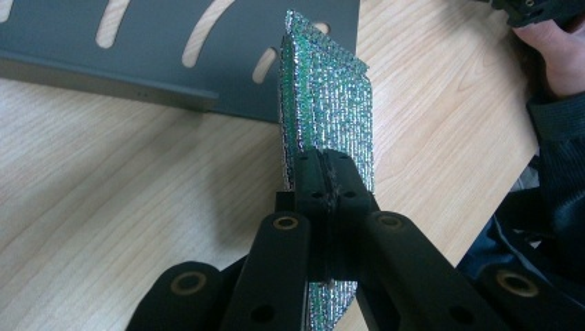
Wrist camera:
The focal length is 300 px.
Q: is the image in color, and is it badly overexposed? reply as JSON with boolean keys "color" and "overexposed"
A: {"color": true, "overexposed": false}
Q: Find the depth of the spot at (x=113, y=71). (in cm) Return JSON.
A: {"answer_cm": 15.0}
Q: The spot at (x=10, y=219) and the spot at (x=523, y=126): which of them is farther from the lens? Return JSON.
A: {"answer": "spot at (x=523, y=126)"}
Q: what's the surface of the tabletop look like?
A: It has a light wood-grain pattern.
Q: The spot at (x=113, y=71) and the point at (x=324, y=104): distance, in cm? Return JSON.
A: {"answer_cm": 10.9}
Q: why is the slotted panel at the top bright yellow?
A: The slotted panel isn't yellow, it's a dark grey-blue.
